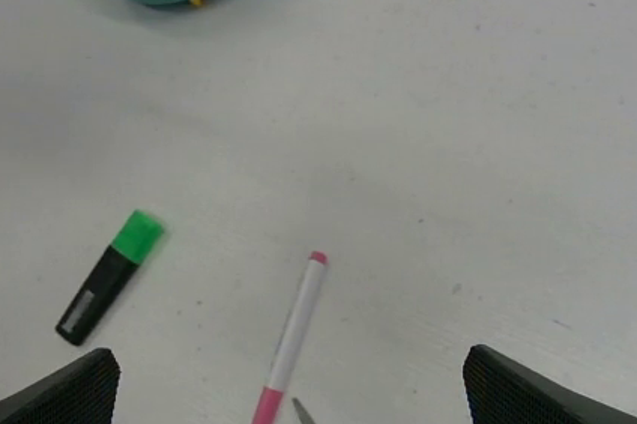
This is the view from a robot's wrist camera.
quick check: the black-and-green marker at (108, 277) left or right of the tool tip
[a] right
[b] left
b
how far forward along the tool axis is the black-and-green marker at (108, 277) relative to the finger tips
[a] 7.2 inches
[b] 51.8 inches
[c] 26.9 inches
[d] 14.0 inches
a
